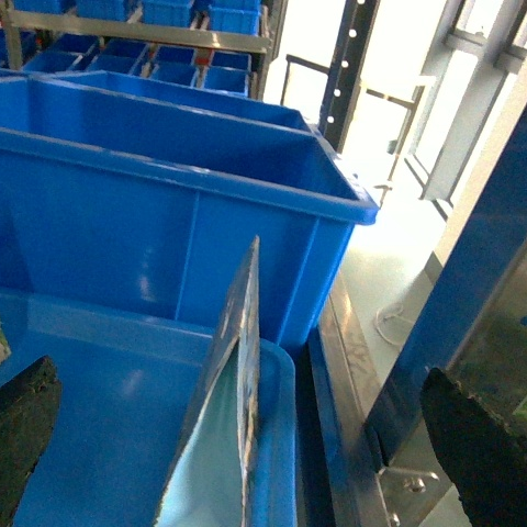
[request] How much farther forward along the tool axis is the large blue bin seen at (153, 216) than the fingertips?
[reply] 10.5 in
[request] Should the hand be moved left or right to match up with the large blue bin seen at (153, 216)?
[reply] left
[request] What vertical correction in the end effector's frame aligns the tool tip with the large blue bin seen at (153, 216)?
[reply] 2.9 in down
